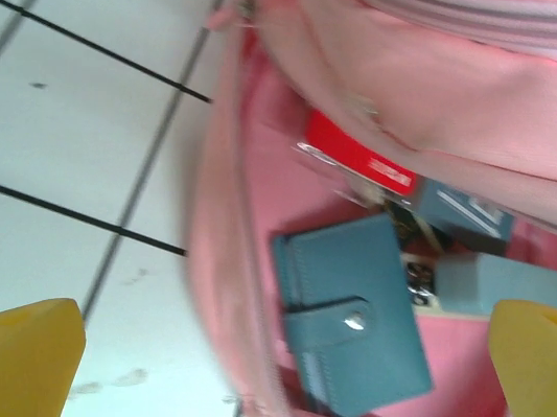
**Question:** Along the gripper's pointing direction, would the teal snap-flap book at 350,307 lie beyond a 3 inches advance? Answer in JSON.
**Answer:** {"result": true}

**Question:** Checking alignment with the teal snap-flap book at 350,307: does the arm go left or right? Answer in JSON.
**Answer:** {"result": "right"}

